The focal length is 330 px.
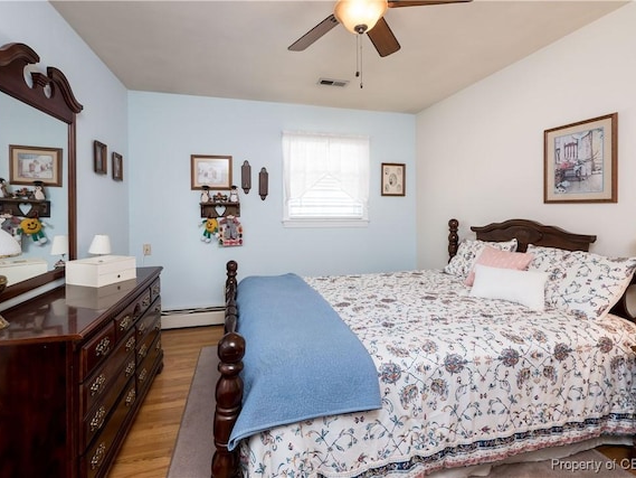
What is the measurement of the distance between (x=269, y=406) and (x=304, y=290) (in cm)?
122

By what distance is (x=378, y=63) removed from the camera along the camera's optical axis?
9.49ft

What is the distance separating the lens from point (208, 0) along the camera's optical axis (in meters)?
2.03

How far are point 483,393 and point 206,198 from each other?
3130mm

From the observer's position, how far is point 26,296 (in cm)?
173

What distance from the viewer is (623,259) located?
201 centimetres

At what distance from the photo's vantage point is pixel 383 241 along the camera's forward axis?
14.2 feet

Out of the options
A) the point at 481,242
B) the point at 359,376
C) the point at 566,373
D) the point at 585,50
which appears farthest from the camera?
the point at 481,242

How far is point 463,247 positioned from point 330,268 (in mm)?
1589

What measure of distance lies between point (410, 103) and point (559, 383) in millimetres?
3274

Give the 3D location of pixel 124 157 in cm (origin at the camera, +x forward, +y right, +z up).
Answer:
(338, -200, 84)

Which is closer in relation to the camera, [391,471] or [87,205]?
[391,471]

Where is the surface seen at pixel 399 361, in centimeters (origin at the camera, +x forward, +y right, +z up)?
(144, 36, -53)

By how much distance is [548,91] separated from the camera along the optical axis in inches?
105

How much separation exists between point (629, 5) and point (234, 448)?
336 cm

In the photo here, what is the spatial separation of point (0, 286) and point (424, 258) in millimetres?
3989

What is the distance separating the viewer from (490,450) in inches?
60.7

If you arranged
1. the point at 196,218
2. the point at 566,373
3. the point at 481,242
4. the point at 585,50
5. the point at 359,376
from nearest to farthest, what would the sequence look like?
the point at 359,376, the point at 566,373, the point at 585,50, the point at 481,242, the point at 196,218

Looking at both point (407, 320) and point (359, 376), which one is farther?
point (407, 320)

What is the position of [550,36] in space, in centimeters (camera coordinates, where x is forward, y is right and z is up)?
(252, 176, 154)

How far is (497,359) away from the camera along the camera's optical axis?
1.55 metres

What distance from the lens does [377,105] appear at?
3989 millimetres

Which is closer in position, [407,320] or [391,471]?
[391,471]
